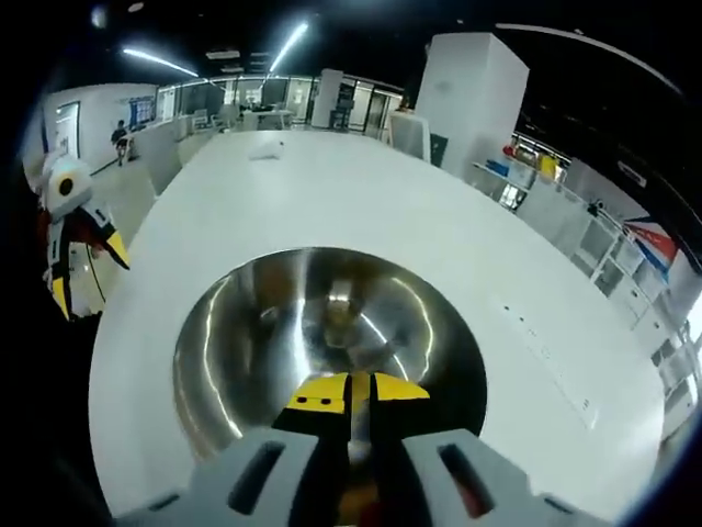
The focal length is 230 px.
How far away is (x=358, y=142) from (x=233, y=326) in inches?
56.29

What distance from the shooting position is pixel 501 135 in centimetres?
240.2

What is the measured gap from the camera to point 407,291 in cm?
18.8

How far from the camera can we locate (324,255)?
0.654 feet

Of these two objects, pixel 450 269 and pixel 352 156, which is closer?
pixel 450 269

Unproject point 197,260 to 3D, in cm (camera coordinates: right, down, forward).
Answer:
(-23.6, -0.5, 27.4)

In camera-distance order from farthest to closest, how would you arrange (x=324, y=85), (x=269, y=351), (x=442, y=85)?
1. (x=324, y=85)
2. (x=442, y=85)
3. (x=269, y=351)

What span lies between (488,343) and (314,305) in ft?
0.74

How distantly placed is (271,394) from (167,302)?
0.19m

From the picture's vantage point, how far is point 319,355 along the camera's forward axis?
0.555 ft

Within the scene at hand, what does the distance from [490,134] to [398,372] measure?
324.7 centimetres

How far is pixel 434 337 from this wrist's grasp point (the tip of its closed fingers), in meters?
0.06

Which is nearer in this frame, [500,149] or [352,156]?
[352,156]

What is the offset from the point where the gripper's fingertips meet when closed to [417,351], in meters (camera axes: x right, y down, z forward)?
(0.030, 0.010, 0.035)

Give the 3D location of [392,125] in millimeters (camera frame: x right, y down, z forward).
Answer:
(201, -922, 1335)

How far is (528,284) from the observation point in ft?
1.28

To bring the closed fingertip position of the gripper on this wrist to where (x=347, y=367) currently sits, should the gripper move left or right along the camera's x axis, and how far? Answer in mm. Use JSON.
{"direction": "left", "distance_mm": 23}

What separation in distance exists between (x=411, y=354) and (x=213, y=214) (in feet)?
1.38

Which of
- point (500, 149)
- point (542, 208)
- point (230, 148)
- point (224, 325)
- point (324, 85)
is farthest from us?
point (324, 85)

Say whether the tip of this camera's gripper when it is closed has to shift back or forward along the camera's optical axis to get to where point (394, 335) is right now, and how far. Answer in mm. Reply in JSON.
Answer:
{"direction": "forward", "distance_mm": 50}

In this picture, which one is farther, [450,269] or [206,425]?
[450,269]

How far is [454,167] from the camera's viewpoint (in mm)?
2516

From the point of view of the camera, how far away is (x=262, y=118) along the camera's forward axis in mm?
4383

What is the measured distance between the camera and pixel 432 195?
688 millimetres

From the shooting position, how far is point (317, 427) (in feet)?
0.20

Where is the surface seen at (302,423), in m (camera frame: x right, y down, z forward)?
(-0.020, 0.054, 0.063)

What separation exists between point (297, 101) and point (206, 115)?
8.864 feet
